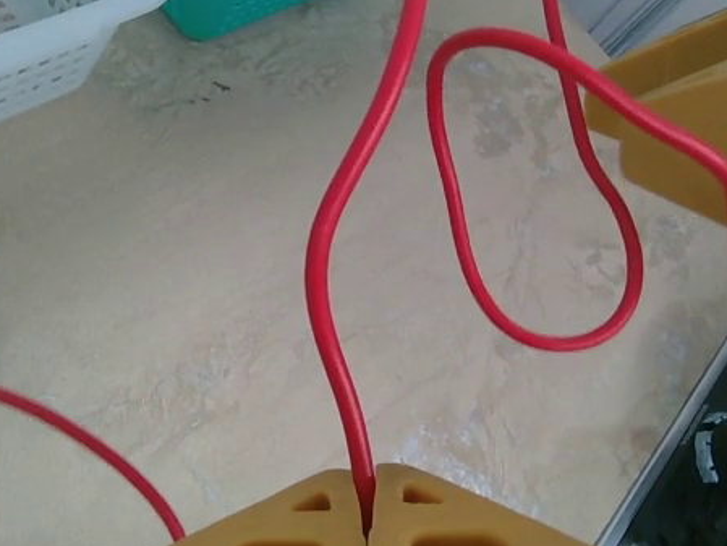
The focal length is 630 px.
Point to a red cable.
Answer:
(329, 213)

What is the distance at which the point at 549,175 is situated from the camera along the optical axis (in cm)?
50.1

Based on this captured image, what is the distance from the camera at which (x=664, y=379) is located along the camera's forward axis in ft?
1.524

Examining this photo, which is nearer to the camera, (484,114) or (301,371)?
(301,371)

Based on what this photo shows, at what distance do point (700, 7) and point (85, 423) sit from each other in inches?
24.59

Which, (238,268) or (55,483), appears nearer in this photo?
(55,483)

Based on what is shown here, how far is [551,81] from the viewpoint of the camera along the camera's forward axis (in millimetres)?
548

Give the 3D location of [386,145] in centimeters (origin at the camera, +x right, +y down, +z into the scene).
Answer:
(1.6, -9.1, 44.8)

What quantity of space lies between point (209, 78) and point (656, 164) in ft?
1.149

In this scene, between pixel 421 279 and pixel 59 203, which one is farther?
pixel 421 279

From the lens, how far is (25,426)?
29.4 centimetres

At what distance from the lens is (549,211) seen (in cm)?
48.6

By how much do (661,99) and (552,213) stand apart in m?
0.387

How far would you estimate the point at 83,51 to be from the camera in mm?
315

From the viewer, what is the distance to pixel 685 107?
0.108 meters

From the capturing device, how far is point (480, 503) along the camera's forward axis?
7.8cm

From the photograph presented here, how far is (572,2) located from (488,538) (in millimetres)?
706

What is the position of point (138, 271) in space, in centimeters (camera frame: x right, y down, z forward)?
(-12.3, -0.1, 34.4)
